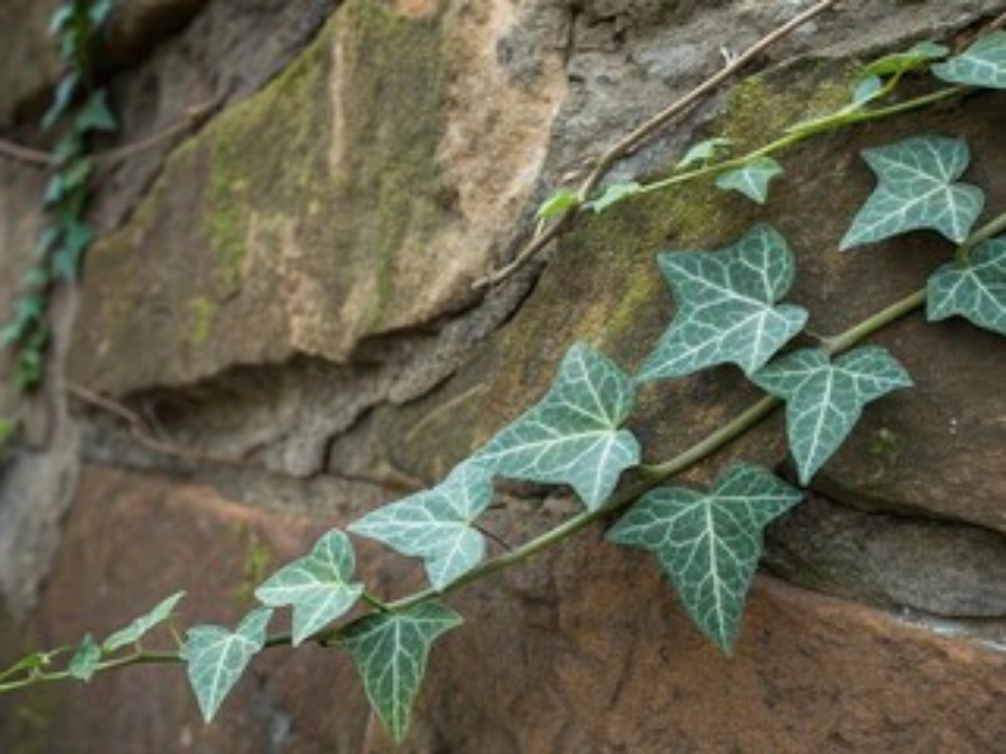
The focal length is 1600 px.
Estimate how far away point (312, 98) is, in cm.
70.2
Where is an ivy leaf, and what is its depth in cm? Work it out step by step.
Pixel: (708, 541)
Edges: (686, 611), (743, 466)
Size in pixels = sqrt((743 - 686)**2 + (611 - 466)**2) = 156 px
Real size ~ 4.8 cm
Depth = focal length * real size / size in pixels = 1600 * 4.8 / 156 = 49.2 cm
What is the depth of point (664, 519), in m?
0.50
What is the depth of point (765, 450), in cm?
51.5
